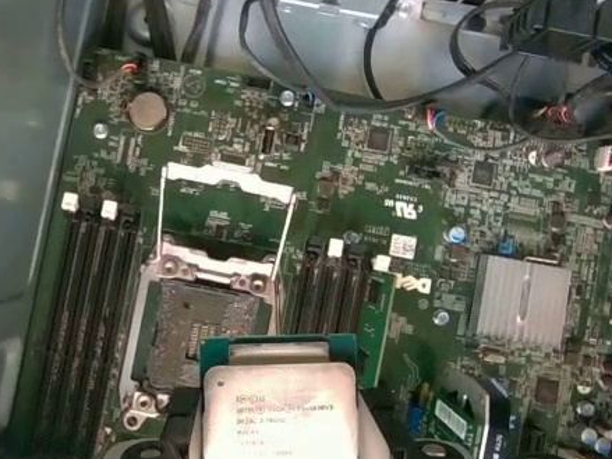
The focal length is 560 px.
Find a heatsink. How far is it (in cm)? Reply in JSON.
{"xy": [520, 303], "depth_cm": 27.9}
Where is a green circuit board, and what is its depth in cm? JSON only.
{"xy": [384, 189], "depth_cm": 29.2}
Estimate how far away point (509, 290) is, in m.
0.279
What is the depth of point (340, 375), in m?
0.157
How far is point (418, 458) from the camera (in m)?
0.107
